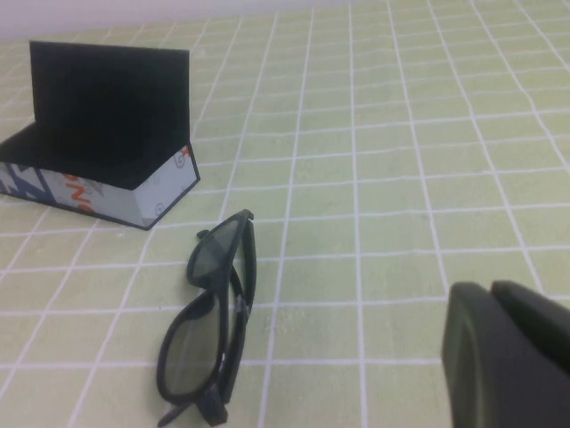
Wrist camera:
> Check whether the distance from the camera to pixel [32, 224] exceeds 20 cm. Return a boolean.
True
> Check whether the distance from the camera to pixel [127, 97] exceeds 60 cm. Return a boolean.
False
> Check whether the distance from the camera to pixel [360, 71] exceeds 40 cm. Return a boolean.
True
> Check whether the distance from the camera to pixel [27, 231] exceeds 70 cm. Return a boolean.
False
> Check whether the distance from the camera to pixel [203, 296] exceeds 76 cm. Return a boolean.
False
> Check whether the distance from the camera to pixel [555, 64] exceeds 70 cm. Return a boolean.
False
